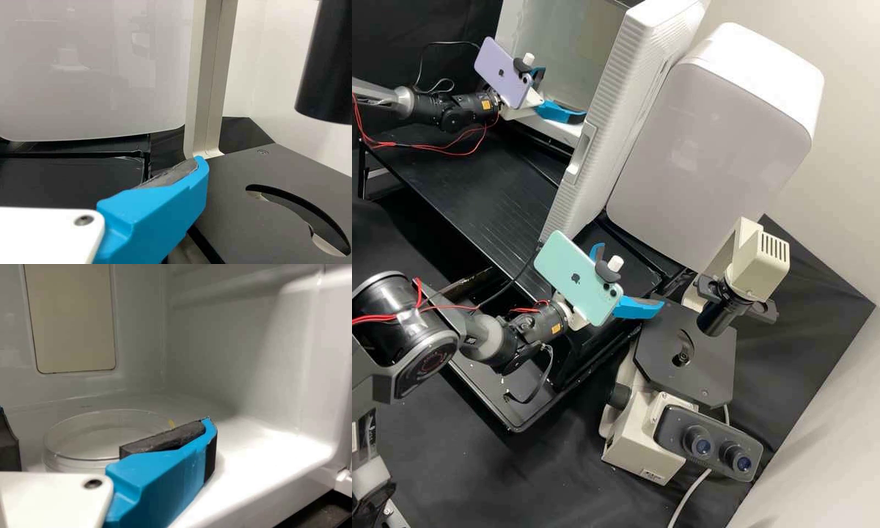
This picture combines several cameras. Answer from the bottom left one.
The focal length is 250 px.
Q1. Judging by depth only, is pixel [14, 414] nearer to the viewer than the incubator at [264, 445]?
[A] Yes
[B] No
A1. B

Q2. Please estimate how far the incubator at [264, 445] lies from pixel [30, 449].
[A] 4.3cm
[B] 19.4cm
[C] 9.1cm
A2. B

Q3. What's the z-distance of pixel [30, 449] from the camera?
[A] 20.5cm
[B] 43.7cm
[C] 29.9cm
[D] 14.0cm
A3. A

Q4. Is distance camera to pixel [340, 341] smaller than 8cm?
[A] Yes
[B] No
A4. B

